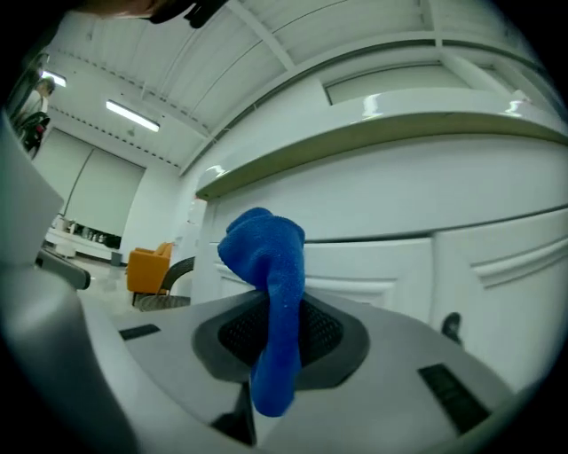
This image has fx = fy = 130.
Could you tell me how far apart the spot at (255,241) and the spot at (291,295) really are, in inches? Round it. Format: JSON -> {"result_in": 2}
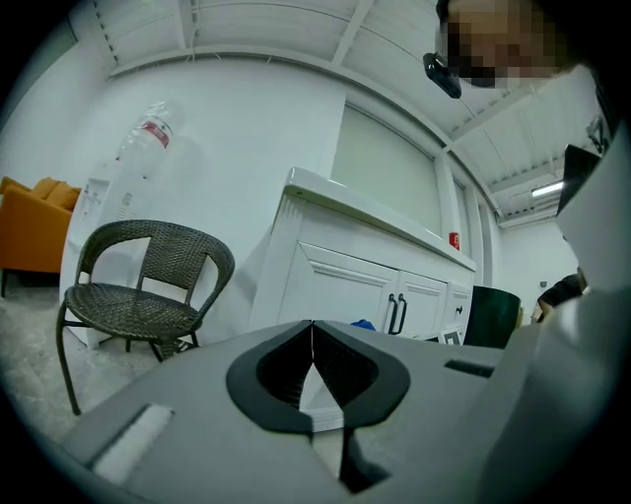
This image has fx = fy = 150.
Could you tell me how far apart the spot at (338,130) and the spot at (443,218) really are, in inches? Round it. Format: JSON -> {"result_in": 65}
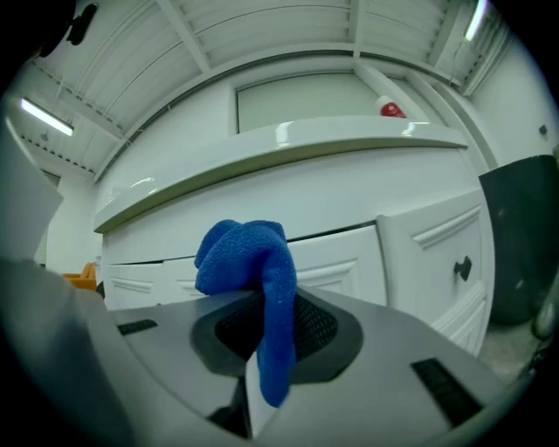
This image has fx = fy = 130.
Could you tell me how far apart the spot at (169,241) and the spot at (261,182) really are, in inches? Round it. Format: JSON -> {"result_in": 6}
